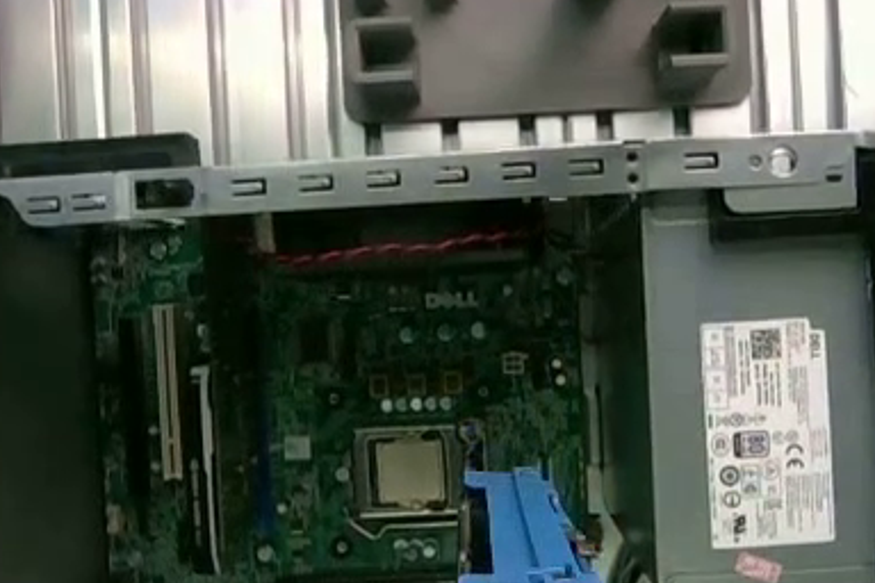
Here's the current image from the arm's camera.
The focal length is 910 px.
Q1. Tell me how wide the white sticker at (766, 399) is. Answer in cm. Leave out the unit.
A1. 4.1

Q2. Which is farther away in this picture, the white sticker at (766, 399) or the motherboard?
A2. motherboard

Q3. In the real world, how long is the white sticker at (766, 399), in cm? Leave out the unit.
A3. 7.7

